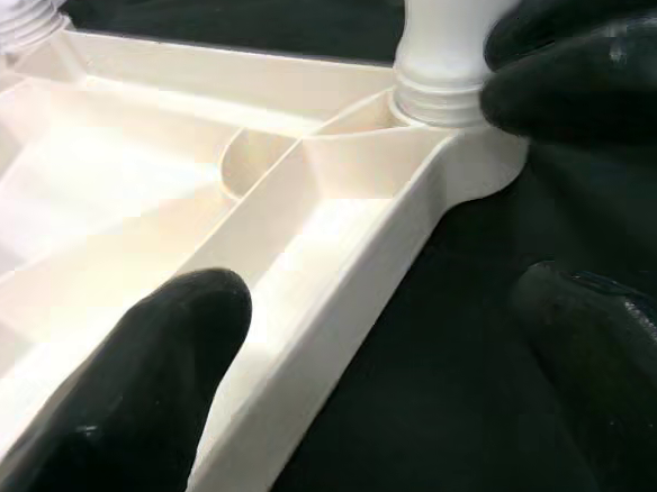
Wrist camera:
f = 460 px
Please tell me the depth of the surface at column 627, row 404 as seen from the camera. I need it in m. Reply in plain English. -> Seen from the camera, the surface at column 627, row 404 lies at a depth of 0.062 meters.
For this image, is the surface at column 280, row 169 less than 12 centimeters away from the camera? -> No.
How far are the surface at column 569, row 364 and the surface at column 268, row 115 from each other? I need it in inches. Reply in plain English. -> The segment joining the surface at column 569, row 364 and the surface at column 268, row 115 has a length of 9.0 inches.
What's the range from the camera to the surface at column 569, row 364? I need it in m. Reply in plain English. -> The camera sees the surface at column 569, row 364 at a depth of 0.076 meters.
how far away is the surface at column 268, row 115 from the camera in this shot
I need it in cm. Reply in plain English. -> The surface at column 268, row 115 lies at roughly 26.8 centimeters from the camera.
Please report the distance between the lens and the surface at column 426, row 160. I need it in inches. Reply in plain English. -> In this image, the depth of the surface at column 426, row 160 is roughly 6.6 inches.
